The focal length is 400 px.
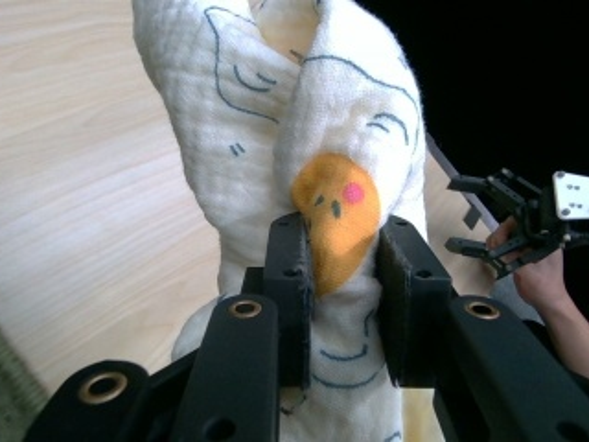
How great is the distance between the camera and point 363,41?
0.317ft

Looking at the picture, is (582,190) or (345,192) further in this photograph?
(582,190)

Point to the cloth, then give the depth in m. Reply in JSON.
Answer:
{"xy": [299, 120], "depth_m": 0.096}

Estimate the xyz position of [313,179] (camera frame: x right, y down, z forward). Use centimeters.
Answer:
(0.5, -1.0, 9.6)

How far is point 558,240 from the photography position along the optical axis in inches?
16.34

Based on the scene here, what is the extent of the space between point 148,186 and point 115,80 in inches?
4.55

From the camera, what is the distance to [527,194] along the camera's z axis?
462 millimetres

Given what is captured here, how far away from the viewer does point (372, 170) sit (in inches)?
3.65

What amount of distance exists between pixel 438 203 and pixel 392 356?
52.3cm

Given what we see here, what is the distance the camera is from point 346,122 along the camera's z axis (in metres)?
0.094

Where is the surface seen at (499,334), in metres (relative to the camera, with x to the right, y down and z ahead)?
(0.034, 0.019, 0.064)

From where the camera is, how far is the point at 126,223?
0.338m

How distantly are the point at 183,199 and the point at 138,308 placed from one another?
106 millimetres

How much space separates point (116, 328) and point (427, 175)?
45.6 centimetres

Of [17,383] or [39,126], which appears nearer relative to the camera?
[17,383]

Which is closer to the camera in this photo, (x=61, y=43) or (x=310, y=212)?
(x=310, y=212)

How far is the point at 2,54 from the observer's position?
34.0 centimetres

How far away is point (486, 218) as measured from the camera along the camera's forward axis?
607 millimetres
